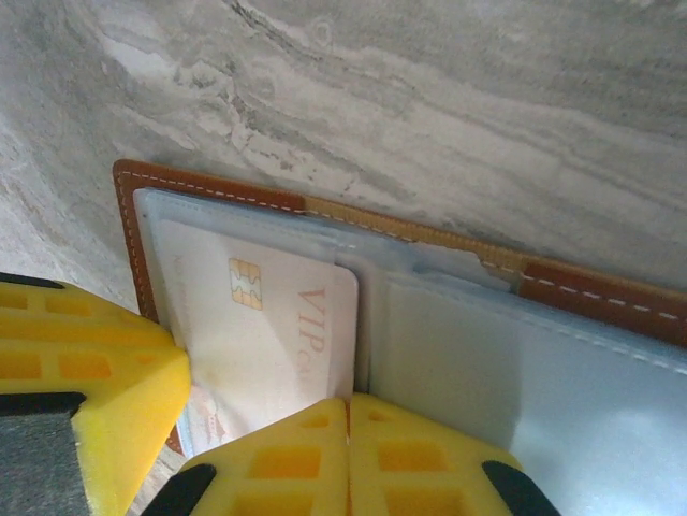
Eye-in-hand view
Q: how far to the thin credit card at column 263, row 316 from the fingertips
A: Around 0.030 metres
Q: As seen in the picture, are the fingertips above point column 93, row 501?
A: Yes
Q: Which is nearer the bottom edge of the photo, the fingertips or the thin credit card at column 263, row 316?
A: The fingertips
